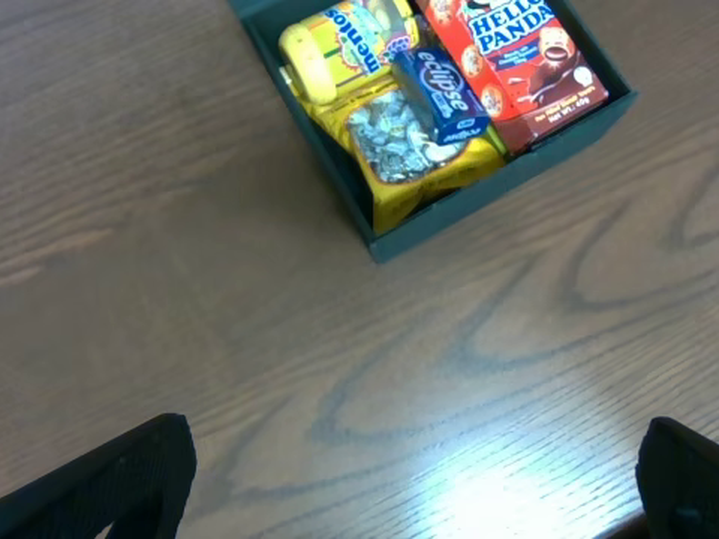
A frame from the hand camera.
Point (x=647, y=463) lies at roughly 3.4 inches from the camera.
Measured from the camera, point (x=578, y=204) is 14.4 inches away.
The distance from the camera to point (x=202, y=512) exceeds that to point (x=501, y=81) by 2.2 inches.
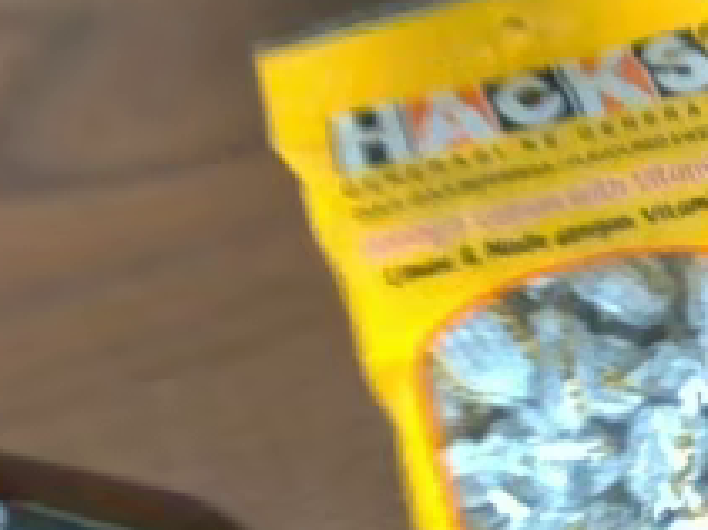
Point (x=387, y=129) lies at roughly 9.9 inches from the camera.
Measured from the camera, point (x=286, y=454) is 10.1 inches away.
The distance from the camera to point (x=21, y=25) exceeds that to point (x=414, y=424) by 2.5 inches.
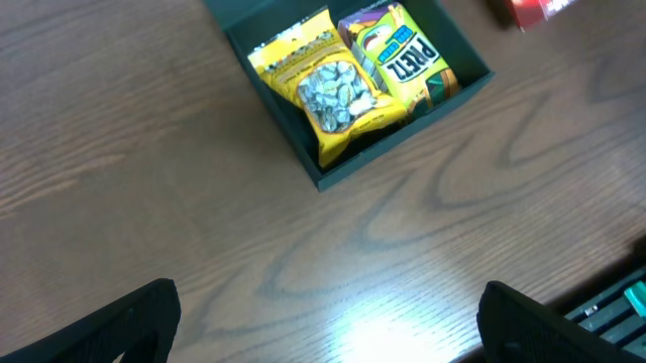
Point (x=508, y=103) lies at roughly 15.3 inches from the camera.
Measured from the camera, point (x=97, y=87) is 15.6 inches away.
